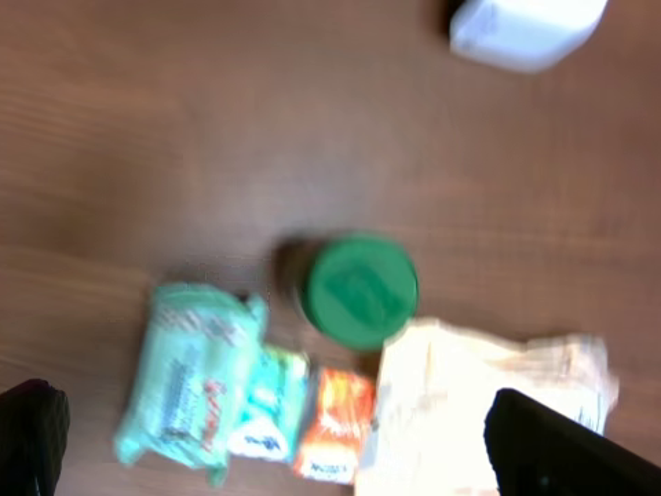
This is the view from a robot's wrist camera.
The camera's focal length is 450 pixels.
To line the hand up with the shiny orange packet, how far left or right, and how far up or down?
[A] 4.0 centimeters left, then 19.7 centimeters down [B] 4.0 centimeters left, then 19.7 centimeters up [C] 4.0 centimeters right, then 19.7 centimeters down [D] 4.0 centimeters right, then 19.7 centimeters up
[C]
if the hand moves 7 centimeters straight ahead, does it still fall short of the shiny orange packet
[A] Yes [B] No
[A]
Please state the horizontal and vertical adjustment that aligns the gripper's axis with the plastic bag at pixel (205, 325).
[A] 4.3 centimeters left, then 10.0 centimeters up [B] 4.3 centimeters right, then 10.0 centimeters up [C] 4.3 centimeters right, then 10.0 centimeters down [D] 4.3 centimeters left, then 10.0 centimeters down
[D]
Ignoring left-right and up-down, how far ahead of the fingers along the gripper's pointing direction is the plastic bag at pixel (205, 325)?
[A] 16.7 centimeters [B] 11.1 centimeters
[A]
